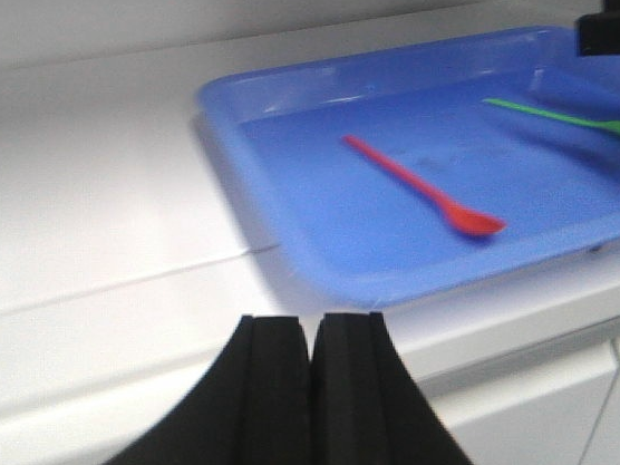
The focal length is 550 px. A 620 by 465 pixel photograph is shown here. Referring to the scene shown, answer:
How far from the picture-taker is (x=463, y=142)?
0.364 metres

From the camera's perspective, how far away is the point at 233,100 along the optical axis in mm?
388

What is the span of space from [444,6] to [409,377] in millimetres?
625

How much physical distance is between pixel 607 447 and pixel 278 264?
24.2cm

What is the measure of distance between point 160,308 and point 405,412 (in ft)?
0.648

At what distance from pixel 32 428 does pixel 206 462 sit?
0.179 metres

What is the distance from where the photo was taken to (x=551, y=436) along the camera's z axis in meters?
0.321

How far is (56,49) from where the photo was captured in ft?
1.717

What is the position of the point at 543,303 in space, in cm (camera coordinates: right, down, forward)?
(10.9, 3.3, 26.0)

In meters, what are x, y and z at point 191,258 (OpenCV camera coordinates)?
(-0.061, 0.013, 0.286)

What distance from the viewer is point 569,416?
31.2 centimetres

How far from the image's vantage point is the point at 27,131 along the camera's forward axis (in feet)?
1.358

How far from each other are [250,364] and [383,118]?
0.326 m

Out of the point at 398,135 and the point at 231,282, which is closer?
the point at 231,282

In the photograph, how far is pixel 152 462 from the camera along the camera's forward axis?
6.9 cm

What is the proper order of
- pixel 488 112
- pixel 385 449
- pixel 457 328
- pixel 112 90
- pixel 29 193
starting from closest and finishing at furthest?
pixel 385 449, pixel 457 328, pixel 29 193, pixel 488 112, pixel 112 90

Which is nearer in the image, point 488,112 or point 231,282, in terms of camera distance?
point 231,282

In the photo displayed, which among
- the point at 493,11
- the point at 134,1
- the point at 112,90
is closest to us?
the point at 112,90

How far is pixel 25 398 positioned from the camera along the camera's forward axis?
0.736 feet

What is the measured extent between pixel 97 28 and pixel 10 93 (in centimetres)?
10.6

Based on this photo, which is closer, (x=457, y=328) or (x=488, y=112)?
(x=457, y=328)

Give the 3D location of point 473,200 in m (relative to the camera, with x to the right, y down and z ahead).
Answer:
(0.092, -0.018, 0.308)

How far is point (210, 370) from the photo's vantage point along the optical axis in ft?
0.300
